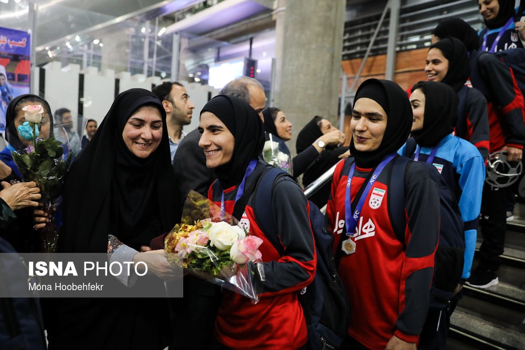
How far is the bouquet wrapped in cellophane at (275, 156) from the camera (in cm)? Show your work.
Opposite edges: (265, 131), (292, 175)
True size ≈ 34.4 cm
Size in the image = √((292 - 265)² + (175 - 131)²) = 52 px
Focal length ≈ 400 px
Distance = focal length · true size / size in the image = 400 · 34.4 / 52 = 264.6 cm
